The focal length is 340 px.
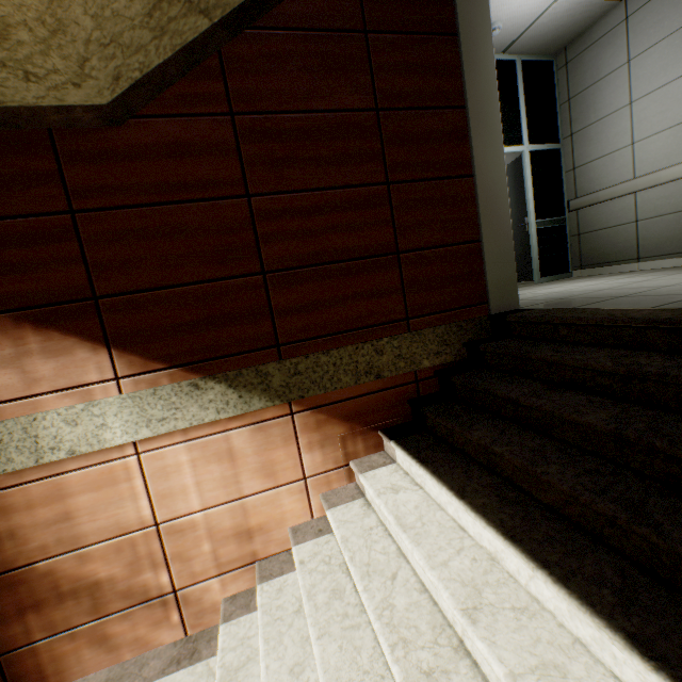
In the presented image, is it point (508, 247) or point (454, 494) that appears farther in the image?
point (508, 247)

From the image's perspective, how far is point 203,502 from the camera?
7.59 ft

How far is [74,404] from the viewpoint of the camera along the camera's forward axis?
6.75ft

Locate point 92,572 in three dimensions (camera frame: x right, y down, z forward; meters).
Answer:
(-1.58, 1.47, 2.16)

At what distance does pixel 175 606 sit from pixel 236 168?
9.70 ft

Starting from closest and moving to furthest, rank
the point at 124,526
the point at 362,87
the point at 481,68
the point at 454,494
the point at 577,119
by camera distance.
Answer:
the point at 454,494, the point at 124,526, the point at 362,87, the point at 481,68, the point at 577,119

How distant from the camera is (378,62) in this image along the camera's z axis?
7.85ft

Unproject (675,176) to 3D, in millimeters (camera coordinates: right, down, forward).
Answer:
(3938, -1941, 4020)

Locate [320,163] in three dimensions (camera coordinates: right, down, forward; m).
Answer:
(-0.14, -1.22, 2.34)

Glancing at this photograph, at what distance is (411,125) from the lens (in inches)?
98.4

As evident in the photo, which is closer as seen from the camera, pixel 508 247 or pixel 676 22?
pixel 508 247

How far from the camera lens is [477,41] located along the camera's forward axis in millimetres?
2557

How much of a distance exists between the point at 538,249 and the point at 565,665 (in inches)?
215

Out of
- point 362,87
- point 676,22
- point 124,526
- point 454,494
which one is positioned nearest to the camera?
point 454,494

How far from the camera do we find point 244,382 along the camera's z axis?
2.29 metres

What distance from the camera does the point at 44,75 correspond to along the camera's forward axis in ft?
4.99

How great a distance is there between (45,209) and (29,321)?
0.64 meters

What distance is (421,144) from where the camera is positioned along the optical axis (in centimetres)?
253

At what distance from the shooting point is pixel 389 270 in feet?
8.36

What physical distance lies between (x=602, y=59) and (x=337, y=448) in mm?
6061

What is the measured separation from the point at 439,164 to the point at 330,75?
98 centimetres

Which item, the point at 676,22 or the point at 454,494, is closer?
the point at 454,494

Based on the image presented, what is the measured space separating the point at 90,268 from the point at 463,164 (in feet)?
8.79
